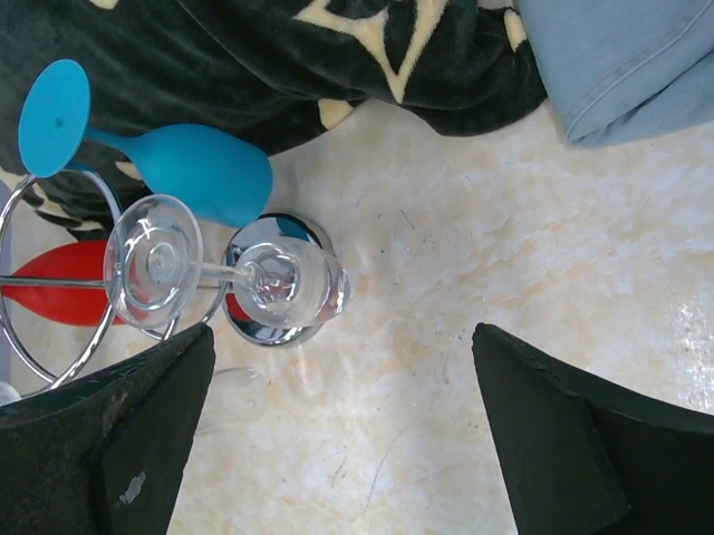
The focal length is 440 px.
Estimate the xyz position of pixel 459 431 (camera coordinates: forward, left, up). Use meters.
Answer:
(0.377, -0.089, -0.139)

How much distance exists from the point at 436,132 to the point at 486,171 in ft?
0.20

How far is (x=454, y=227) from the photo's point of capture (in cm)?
39.3

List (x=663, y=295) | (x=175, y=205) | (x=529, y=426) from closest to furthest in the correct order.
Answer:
1. (x=529, y=426)
2. (x=175, y=205)
3. (x=663, y=295)

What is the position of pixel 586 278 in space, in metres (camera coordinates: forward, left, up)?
(0.340, -0.180, -0.005)

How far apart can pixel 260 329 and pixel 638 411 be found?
0.42 metres

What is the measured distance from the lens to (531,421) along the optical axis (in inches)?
4.06

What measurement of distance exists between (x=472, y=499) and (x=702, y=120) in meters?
0.34

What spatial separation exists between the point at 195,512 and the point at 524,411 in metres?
0.53

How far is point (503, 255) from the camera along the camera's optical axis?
37.1 cm

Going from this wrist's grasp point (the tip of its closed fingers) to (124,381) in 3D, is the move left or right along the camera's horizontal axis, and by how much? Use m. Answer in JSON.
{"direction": "left", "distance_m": 0.046}

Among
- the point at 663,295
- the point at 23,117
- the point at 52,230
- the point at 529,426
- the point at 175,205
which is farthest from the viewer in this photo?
the point at 52,230

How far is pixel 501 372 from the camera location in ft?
0.40

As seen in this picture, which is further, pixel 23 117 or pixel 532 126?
pixel 532 126

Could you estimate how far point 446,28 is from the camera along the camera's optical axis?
0.33 metres

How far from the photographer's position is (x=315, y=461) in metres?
0.44

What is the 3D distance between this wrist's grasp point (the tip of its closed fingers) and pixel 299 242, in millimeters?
189

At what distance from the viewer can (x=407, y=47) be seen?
33.0 cm

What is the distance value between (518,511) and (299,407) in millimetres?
367

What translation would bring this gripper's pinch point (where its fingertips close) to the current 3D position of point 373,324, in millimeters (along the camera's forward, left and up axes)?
(274, -19, -32)

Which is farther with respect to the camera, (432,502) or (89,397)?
(432,502)

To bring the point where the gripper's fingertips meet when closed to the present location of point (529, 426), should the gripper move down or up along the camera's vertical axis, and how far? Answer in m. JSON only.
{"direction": "down", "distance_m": 0.017}

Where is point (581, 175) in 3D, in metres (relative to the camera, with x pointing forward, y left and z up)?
(0.348, -0.180, 0.077)

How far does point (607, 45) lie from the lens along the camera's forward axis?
31.2 centimetres

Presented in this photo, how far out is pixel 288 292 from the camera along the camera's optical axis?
1.024 feet

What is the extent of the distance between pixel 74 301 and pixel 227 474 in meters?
0.26

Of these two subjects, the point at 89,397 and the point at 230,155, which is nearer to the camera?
the point at 89,397
